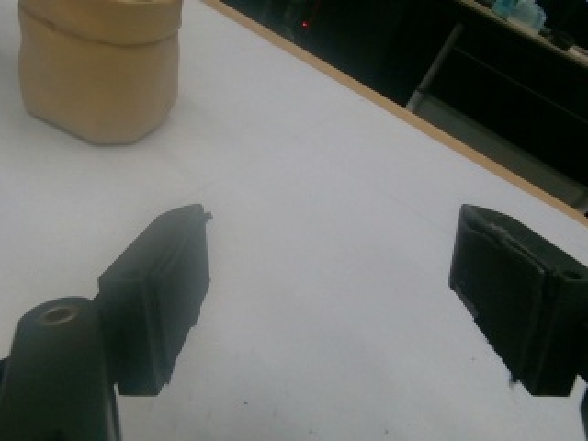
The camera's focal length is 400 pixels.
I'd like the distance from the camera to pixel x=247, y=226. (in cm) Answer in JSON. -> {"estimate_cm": 21.1}
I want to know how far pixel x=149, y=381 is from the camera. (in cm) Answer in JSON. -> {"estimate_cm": 6.9}
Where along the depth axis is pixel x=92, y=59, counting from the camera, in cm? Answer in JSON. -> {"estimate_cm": 18.4}
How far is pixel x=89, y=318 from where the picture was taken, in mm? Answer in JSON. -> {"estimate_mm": 62}
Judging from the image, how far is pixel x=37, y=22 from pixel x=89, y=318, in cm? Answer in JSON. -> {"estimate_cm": 17.5}
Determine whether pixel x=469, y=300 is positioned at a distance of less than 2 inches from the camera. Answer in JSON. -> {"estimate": false}
